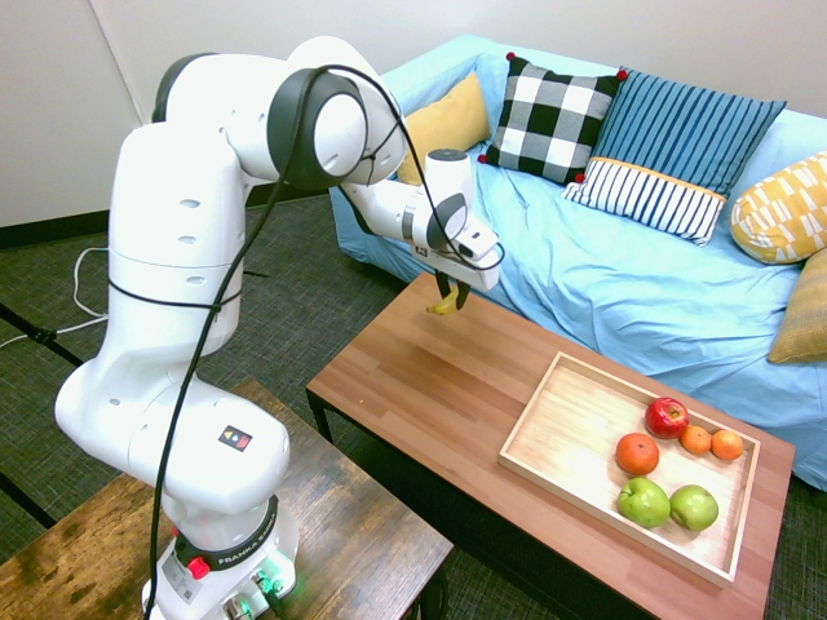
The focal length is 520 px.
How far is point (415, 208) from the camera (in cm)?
81.2
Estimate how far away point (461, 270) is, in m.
0.981
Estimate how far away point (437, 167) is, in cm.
83.3
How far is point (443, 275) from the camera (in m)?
1.043
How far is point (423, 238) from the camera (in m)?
0.826
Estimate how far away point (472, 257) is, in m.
0.917
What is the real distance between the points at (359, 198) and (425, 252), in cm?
26.7
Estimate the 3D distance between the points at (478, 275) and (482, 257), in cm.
4.2
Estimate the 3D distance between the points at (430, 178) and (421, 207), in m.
0.056
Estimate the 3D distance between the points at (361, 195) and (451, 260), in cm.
26.4
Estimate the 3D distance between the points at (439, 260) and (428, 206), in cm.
21.8
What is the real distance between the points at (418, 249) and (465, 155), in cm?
25.1
